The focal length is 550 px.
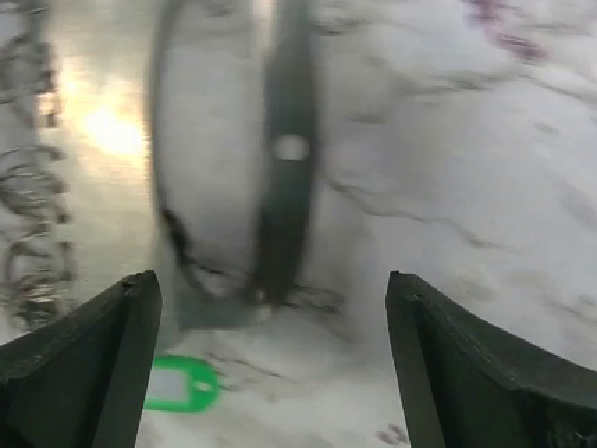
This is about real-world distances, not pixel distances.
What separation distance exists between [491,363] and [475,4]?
3.84 inches

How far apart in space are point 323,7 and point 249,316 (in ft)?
0.32

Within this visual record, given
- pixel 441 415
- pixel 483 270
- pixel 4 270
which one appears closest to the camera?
pixel 441 415

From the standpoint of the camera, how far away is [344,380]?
18.5 centimetres

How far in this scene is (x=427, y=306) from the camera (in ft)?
0.37

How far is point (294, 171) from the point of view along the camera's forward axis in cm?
16.1

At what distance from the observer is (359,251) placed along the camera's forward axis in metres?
0.17

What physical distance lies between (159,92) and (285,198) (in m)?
0.05

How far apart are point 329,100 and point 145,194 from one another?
6.4cm

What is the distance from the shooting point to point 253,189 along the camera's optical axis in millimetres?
165

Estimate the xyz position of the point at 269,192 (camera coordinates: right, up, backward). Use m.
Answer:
(-0.009, 0.009, -0.165)

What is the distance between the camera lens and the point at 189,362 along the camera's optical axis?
190mm

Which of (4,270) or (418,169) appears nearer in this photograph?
(418,169)

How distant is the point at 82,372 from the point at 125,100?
90 millimetres

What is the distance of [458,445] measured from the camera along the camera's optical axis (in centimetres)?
9.1

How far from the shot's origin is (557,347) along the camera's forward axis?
0.17 metres

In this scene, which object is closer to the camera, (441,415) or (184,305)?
(441,415)

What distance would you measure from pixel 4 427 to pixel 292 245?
10.7 cm

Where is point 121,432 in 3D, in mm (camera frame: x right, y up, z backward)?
(-39, -45, -118)

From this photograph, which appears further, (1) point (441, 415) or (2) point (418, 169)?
(2) point (418, 169)

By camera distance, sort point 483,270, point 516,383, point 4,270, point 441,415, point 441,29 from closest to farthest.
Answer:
point 516,383 < point 441,415 < point 441,29 < point 483,270 < point 4,270

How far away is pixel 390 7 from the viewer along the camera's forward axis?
14.3cm

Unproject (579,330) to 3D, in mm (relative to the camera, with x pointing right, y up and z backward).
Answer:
(87, -33, -168)
